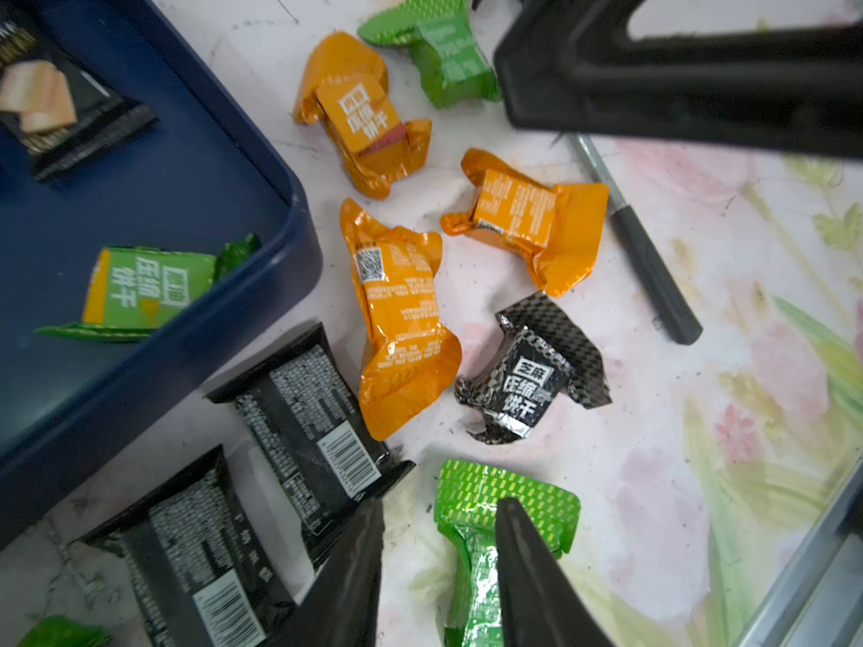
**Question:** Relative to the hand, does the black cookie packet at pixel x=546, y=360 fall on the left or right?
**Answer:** Right.

